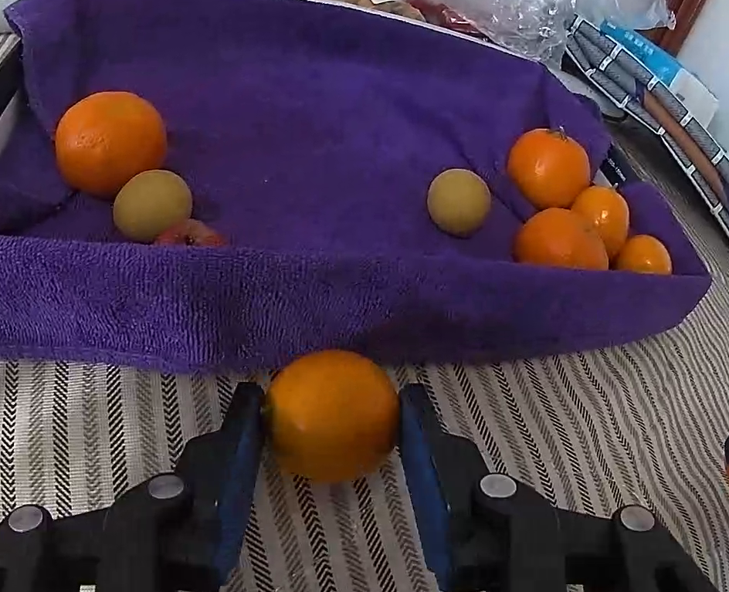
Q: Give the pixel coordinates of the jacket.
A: Jacket not visible
Q: Give the pixel coordinates of the purple towel tray.
A: (261, 296)
Q: Which sits in front relative to the camera, the surface at (575, 529) or the surface at (485, 126)?
A: surface at (575, 529)
